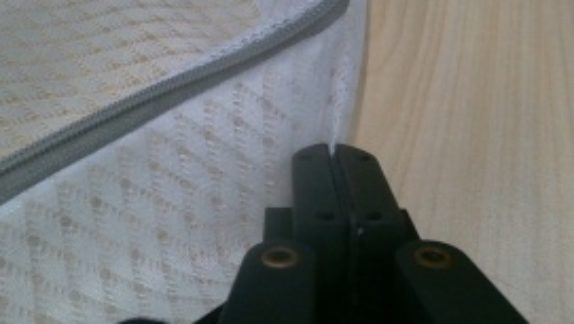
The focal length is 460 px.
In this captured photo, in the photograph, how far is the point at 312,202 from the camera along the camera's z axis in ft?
0.28

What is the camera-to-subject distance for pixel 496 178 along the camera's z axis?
0.406 ft

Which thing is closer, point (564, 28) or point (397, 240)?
point (397, 240)

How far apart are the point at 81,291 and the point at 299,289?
5.7cm

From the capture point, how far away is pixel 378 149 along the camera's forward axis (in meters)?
0.12

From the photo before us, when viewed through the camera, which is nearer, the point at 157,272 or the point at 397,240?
the point at 397,240

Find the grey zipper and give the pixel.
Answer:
(100,126)

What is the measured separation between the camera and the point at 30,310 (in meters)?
0.10

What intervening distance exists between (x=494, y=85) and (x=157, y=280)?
108mm

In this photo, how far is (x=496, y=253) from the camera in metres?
0.12

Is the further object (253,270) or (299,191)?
(299,191)

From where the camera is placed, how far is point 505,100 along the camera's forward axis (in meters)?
0.13

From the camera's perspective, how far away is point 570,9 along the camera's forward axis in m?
0.15

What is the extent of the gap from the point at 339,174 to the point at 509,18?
9.5 centimetres

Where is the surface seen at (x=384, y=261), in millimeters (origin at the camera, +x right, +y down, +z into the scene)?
(16, 16, 76)

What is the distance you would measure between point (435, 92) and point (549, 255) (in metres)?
0.05

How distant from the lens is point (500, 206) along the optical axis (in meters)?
0.12

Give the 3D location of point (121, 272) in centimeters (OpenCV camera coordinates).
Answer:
(-3.6, 2.4, 10.0)
